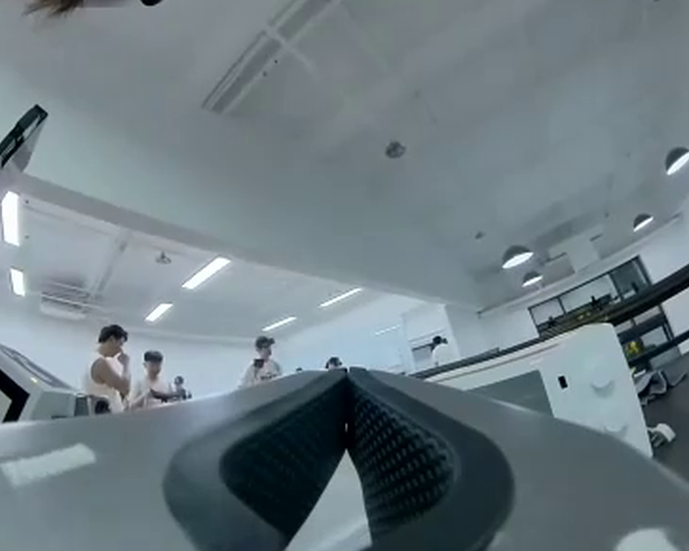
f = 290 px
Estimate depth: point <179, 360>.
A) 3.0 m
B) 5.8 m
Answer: B
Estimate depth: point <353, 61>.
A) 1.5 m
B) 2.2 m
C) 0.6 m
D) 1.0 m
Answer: B
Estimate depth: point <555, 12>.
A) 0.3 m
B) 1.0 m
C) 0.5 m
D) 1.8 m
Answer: D
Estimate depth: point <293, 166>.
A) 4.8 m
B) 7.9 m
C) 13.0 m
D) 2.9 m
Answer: D
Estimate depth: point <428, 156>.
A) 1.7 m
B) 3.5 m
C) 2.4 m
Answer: B
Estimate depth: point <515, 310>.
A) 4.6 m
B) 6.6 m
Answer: B
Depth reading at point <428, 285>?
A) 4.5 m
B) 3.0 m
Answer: A
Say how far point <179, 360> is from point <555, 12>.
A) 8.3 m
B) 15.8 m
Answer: A
